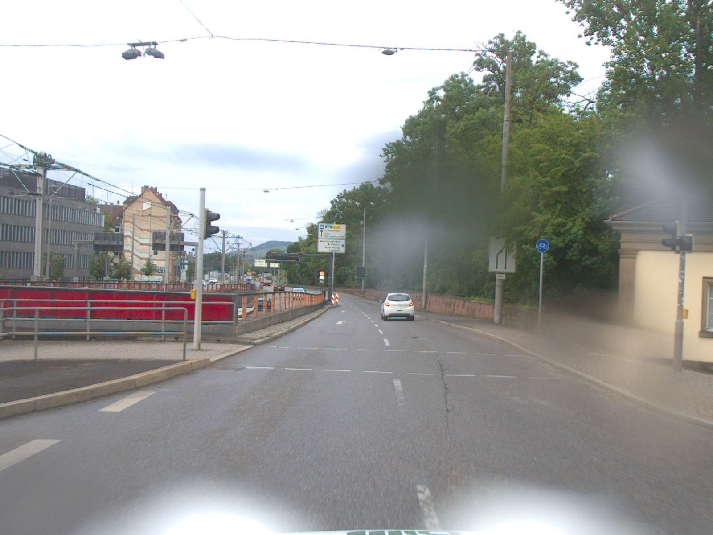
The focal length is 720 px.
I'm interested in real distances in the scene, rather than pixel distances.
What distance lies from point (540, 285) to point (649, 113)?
34.8ft

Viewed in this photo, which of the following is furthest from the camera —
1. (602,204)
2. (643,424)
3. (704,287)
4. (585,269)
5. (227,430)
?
(585,269)

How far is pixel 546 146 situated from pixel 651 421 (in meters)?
24.0

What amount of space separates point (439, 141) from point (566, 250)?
35.2m

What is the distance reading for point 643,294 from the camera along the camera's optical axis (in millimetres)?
22746

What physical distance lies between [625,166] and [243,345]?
1816 cm

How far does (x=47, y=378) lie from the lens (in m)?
10.9

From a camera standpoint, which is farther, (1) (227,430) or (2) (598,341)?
(2) (598,341)

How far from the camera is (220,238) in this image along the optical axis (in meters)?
15.3

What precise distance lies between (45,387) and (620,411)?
24.4ft

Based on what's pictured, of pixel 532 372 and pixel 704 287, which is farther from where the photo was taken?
pixel 704 287

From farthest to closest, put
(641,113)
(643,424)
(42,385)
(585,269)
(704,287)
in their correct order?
(641,113) → (585,269) → (704,287) → (42,385) → (643,424)

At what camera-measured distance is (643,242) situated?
22.7 metres

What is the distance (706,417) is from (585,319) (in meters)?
21.2

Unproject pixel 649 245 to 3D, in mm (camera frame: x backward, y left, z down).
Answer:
(-22627, -9254, -671)

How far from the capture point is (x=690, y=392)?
10.3 meters

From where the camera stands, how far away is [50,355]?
49.3ft

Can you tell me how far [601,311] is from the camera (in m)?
27.5

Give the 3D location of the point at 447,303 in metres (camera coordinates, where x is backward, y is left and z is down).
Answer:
(-62.22, -7.91, 3.00)

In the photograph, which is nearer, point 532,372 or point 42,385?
point 42,385

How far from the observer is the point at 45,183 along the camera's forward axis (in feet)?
127

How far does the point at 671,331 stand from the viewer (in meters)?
22.4

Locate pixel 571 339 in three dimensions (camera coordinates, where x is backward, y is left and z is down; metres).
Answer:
(-23.44, -7.03, 2.26)
